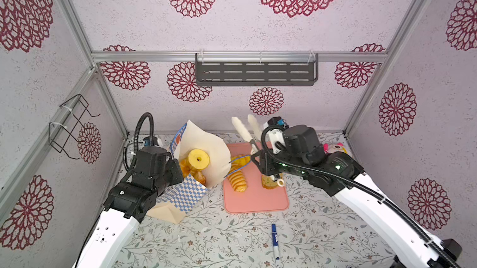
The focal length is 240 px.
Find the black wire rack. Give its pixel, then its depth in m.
(72, 112), 0.801 m
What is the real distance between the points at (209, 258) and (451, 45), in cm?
102.4
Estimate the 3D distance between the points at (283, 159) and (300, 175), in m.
0.059
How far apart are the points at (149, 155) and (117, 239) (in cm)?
17.7
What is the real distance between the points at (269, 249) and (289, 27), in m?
0.827
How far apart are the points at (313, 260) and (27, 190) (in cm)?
93.4
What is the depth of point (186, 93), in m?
1.106
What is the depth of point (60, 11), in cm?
79.7
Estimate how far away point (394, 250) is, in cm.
43.6
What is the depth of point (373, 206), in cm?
43.3
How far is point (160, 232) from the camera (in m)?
0.902
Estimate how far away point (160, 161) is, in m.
0.539
